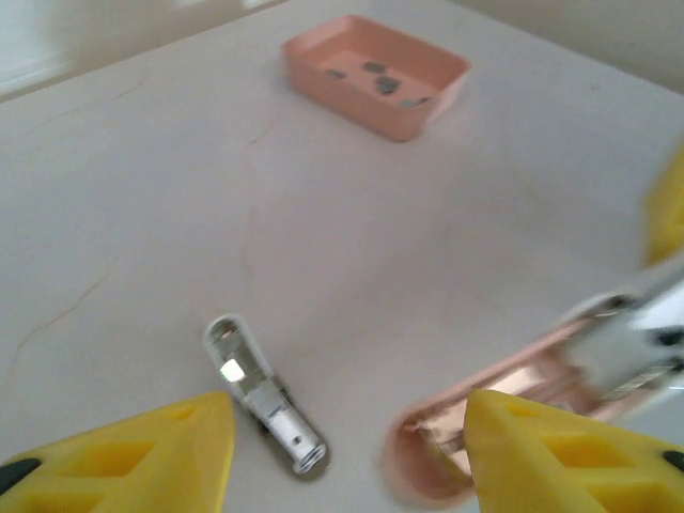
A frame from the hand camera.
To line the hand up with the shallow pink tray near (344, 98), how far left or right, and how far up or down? 2 mm to the left / 30 mm up
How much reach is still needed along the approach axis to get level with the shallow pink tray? 396 mm
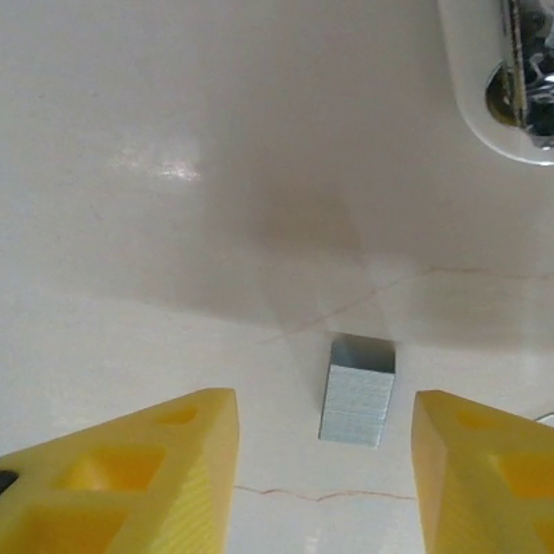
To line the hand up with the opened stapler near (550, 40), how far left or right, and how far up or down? 26 mm to the right / 63 mm up
